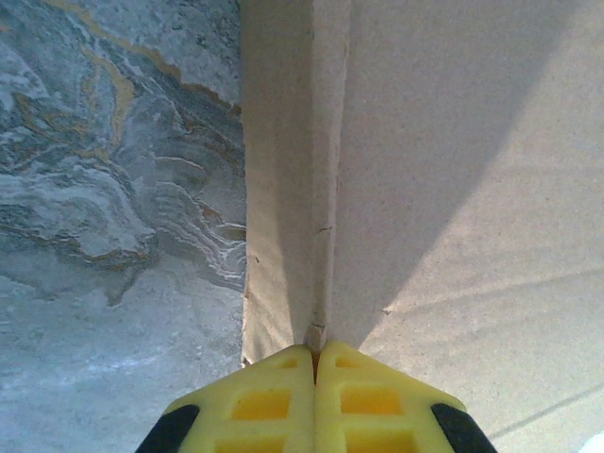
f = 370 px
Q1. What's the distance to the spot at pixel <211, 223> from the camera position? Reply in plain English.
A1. From where the picture was taken, the spot at pixel <211, 223> is about 117 mm away.

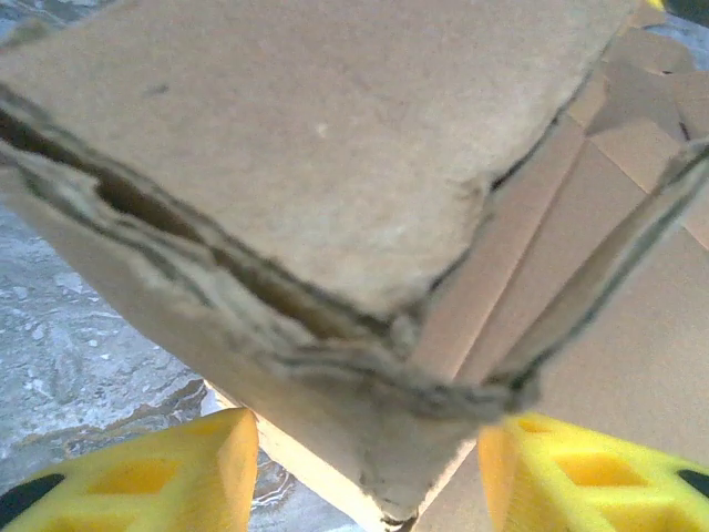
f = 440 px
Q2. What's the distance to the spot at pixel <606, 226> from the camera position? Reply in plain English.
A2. From where the picture was taken, the spot at pixel <606, 226> is about 280 mm away.

